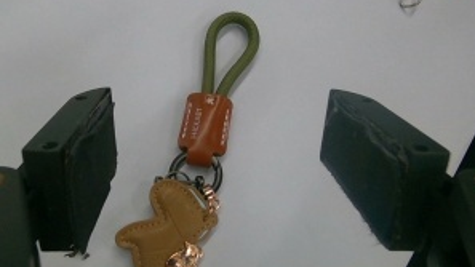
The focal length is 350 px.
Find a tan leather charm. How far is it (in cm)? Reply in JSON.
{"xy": [159, 239], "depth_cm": 15.9}
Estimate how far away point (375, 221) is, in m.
0.083
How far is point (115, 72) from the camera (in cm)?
20.0
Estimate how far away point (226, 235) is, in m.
0.176
